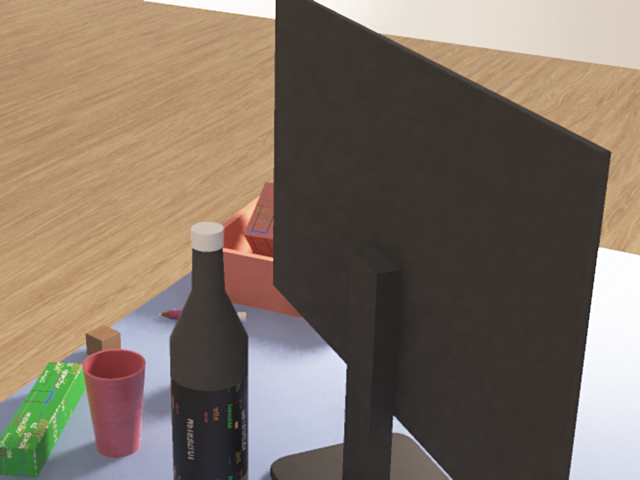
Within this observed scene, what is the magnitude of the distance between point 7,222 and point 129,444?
8.894 ft

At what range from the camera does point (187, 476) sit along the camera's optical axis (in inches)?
45.78

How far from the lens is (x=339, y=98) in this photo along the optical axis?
3.749 feet

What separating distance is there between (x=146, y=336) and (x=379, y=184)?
1.801 ft

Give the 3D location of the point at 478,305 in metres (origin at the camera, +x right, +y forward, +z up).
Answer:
(0.128, 0.953, -0.053)

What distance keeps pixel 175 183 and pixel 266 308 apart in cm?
265.6

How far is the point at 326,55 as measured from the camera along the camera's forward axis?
1.156 meters

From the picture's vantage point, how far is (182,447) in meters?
1.153

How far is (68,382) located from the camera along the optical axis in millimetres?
1347

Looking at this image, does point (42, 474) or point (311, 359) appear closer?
point (42, 474)

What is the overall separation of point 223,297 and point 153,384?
1.137 ft

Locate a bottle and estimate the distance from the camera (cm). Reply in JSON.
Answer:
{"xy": [209, 372], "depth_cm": 111.0}

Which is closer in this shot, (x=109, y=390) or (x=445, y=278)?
(x=445, y=278)

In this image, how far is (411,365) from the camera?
3.548ft

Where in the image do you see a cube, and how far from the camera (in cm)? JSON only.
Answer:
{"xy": [102, 339], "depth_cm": 145.4}

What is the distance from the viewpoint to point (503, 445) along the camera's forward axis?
37.33 inches

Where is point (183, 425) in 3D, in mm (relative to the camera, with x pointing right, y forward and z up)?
(-132, 1142, -179)

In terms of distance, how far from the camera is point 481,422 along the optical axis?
3.202 ft

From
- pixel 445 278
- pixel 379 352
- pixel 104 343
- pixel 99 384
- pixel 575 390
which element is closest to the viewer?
pixel 575 390
